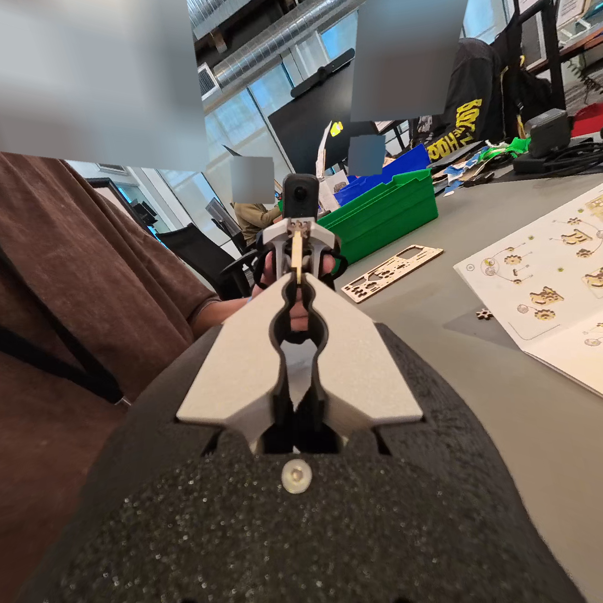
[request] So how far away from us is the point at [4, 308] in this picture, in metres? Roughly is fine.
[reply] 0.20 metres
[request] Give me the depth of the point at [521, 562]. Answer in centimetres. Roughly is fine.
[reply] 4 centimetres
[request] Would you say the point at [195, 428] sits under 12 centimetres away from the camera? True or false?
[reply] true
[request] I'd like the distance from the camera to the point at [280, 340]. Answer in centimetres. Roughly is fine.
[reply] 11 centimetres
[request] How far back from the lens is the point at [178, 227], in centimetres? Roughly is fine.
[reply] 478 centimetres
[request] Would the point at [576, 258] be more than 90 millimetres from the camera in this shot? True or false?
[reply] true
